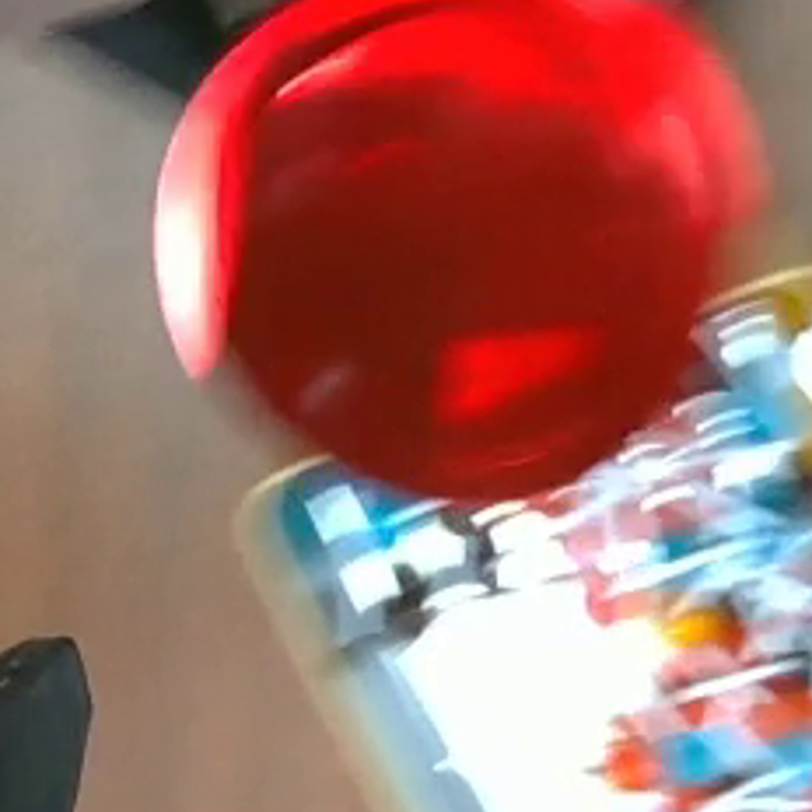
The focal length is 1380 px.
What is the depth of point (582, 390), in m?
0.156
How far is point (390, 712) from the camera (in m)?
0.316
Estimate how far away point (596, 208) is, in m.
0.150
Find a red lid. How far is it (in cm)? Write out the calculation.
Position in the image: (456, 183)
Endpoints: (199, 87), (699, 306)
Span in the image = sqrt((699 - 199)^2 + (306 - 87)^2) = 546 px
Actual span ≈ 5.9 cm
Depth = focal length * actual span / span in the image = 1380 * 5.9 / 546 = 14.9 cm
